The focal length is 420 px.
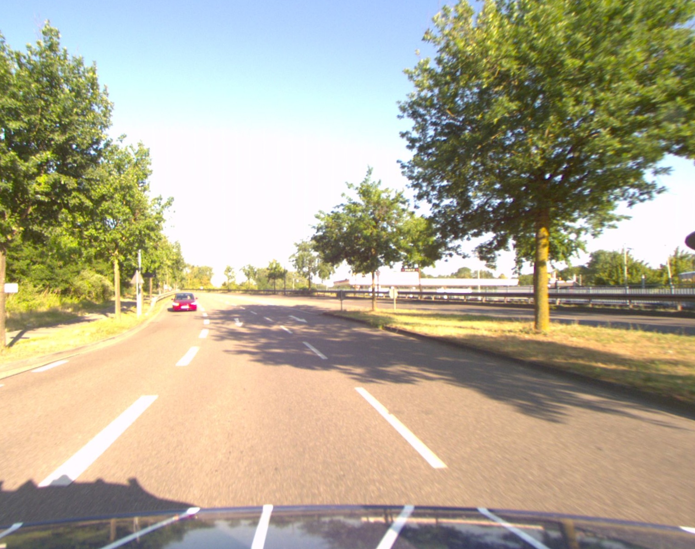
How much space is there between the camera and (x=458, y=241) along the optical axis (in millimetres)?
13668

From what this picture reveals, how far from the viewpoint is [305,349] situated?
11670 millimetres

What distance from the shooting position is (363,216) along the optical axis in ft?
71.5

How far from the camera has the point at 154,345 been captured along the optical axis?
13.2 m

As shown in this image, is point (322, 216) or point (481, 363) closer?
point (481, 363)

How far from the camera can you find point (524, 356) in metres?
9.26

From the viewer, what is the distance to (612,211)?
12.0 m

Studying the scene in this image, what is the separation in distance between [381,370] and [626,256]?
4785 cm

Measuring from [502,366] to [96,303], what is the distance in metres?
34.2

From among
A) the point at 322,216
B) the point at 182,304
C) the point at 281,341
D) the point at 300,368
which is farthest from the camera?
the point at 182,304

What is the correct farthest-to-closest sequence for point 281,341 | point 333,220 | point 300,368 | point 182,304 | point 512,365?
point 182,304 > point 333,220 > point 281,341 > point 300,368 > point 512,365

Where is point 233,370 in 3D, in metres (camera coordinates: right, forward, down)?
(-2.57, 8.78, 2.11)

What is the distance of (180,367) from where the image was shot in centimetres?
916

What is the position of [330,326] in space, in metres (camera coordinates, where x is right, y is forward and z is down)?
(-0.92, 18.11, 2.28)

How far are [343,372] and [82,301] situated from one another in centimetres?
3147

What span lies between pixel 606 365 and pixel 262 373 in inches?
254

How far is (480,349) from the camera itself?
10.2m

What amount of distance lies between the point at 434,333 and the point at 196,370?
751 cm

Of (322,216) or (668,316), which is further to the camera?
(322,216)

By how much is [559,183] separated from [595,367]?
647cm

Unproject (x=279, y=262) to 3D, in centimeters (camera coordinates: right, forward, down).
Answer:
(-1227, 7113, -209)

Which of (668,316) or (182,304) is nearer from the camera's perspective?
(668,316)

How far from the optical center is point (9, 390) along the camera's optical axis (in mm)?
6909
